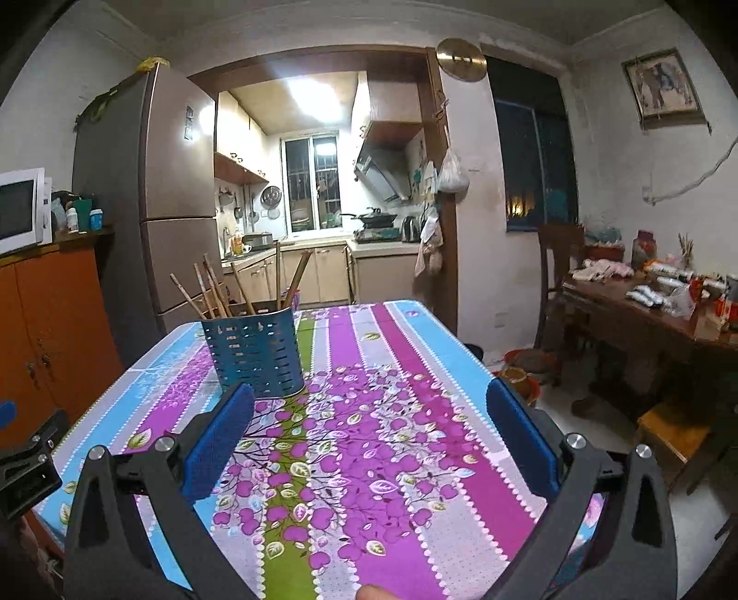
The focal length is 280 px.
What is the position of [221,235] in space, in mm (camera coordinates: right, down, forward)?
(-1553, -720, 2579)

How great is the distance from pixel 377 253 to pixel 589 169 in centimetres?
185.5

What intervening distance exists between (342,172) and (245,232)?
150.4cm

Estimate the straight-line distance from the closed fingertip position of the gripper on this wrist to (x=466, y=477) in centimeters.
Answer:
21.4

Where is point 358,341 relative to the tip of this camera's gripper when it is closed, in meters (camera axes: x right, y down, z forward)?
(-0.028, 0.042, 0.478)

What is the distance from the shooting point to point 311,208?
11.912ft

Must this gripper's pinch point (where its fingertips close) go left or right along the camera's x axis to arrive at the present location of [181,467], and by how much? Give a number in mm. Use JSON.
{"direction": "left", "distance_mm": 54}

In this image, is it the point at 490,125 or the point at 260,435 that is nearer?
the point at 260,435

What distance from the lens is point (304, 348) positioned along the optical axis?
0.591m

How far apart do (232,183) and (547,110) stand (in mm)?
3326

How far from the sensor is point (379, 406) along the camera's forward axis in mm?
389

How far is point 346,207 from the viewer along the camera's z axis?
3.627 m

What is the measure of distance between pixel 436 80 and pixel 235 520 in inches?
77.86

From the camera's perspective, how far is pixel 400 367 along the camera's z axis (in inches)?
19.34

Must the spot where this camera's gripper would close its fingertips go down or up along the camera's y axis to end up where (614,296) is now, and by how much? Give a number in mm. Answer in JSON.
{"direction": "up", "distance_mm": 67}

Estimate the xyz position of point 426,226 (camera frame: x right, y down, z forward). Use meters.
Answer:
(0.340, -0.479, 1.666)

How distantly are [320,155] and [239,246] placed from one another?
1.664 meters

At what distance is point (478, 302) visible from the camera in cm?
168.7

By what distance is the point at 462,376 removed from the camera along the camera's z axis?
1.454 ft

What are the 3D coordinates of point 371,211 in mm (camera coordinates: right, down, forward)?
(3, -979, 2845)

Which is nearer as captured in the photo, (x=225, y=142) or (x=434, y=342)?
(x=434, y=342)

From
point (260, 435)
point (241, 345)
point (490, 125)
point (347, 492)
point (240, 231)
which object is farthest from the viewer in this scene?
point (240, 231)

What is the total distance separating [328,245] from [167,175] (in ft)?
7.949

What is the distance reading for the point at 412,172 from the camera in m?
2.195

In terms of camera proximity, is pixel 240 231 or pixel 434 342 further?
pixel 240 231

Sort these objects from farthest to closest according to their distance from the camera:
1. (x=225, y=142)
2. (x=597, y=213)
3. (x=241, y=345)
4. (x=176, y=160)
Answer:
(x=225, y=142) → (x=597, y=213) → (x=176, y=160) → (x=241, y=345)

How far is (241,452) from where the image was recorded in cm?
29.7
